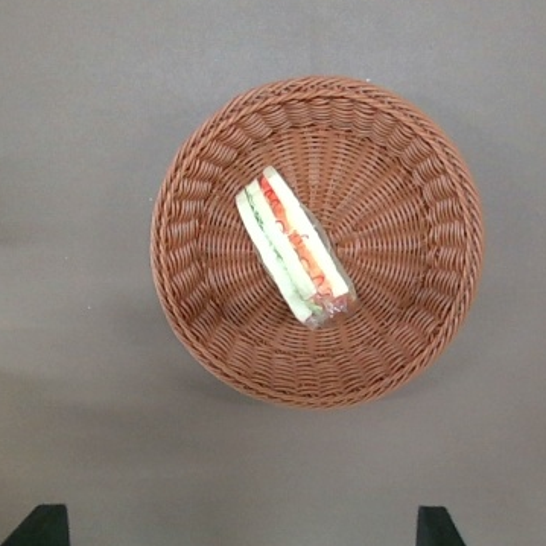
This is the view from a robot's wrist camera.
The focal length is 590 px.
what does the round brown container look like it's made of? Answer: it looks like woven wicker or a similar material.
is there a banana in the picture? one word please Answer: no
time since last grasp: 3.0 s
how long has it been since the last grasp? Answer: 3.0 seconds
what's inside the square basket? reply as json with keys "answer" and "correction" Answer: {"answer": "a wrapped sandwich", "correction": "the basket is round, not square"}
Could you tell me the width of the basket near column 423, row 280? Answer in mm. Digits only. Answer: 290
